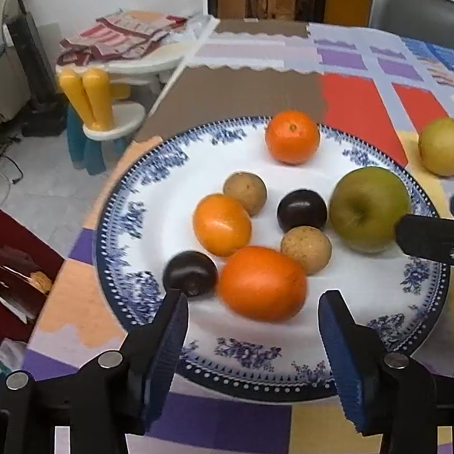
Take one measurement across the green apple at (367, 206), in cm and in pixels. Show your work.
True size ≈ 4.8 cm
Edge pixels: (347, 247), (387, 169)
Size in the image = sqrt((387 - 347)^2 + (247 - 169)^2) = 88 px
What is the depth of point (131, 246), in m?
0.178
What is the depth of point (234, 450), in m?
0.120
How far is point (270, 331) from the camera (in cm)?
15.3
